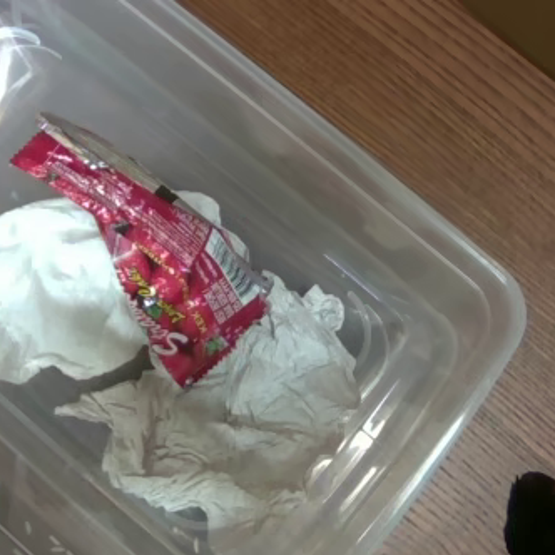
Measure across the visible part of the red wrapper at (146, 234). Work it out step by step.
Actual size: about 12.6 cm
Endpoints: (62, 122), (231, 348)
Apparent size = sqrt((231 - 62)^2 + (348 - 122)^2) = 282 px
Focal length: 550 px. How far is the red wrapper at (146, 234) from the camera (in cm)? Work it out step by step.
Depth = focal length * actual size / apparent size = 550 * 12.6 / 282 = 24.6 cm
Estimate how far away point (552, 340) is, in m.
0.286
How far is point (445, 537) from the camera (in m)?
0.276
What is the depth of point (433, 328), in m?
0.280
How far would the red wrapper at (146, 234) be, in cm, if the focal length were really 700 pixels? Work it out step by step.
Depth = focal length * actual size / apparent size = 700 * 12.6 / 282 = 31.3 cm
